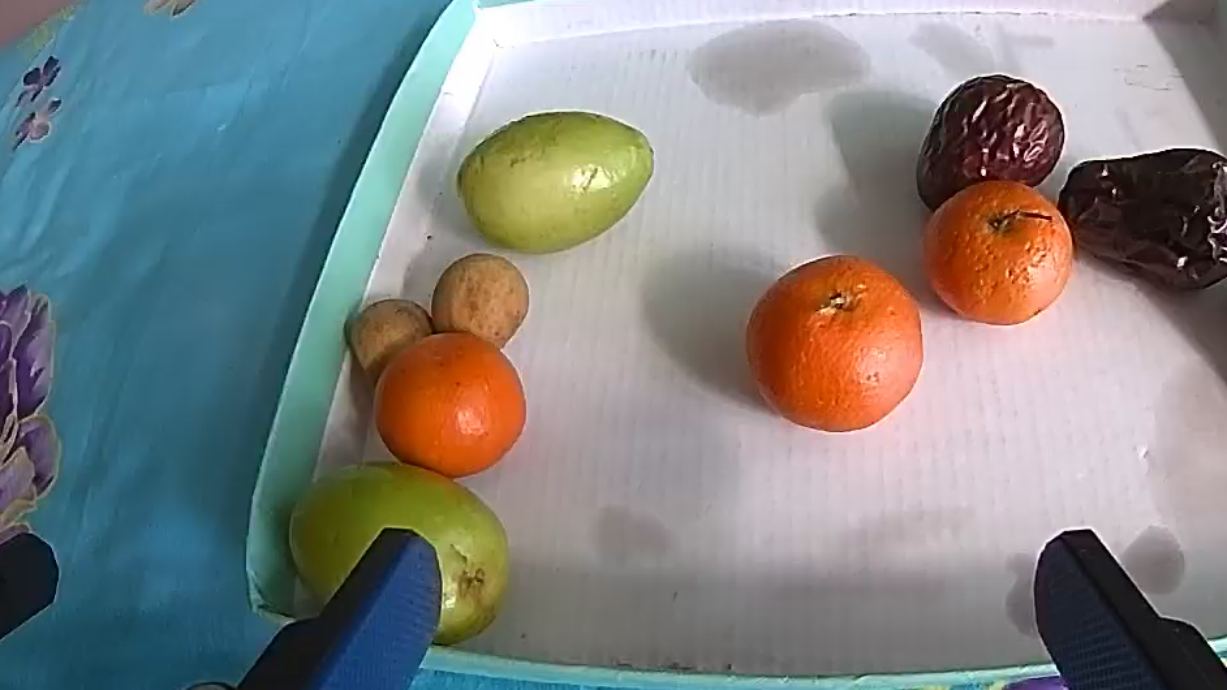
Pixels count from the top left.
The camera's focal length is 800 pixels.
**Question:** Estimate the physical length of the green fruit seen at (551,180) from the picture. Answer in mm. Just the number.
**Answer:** 51

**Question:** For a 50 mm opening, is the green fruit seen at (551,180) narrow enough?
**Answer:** Yes

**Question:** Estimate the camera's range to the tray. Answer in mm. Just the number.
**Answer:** 176

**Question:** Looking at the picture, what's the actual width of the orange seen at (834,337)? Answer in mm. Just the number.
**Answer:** 38

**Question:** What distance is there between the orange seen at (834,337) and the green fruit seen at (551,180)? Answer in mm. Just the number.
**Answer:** 84

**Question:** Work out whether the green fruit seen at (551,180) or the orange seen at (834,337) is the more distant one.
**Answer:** green fruit

